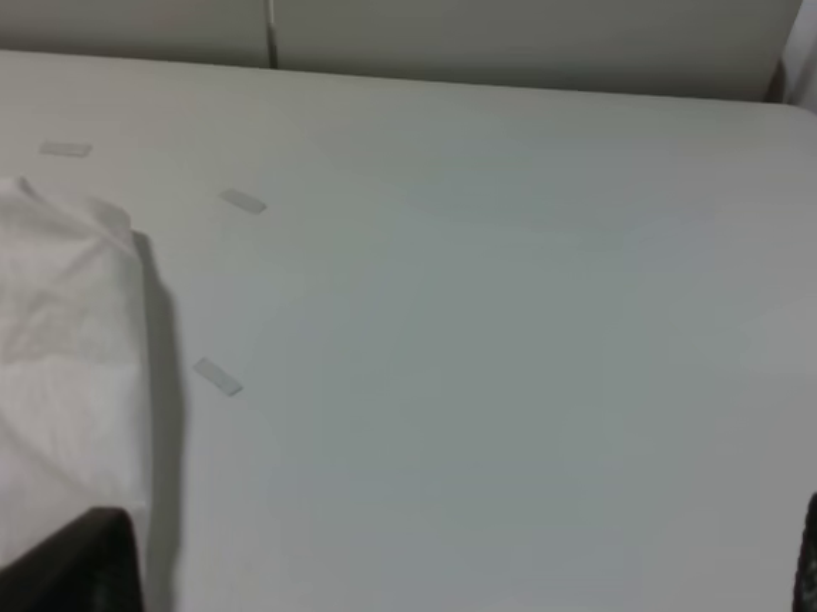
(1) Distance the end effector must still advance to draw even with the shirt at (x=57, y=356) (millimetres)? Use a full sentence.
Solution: Only counting the approach direction, the shirt at (x=57, y=356) is forward of the fingertip plane by 324 millimetres.
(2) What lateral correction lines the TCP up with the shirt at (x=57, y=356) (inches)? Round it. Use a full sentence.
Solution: Seen from the wrist camera, the shirt at (x=57, y=356) is offset from the fingertips by 8 inches left.
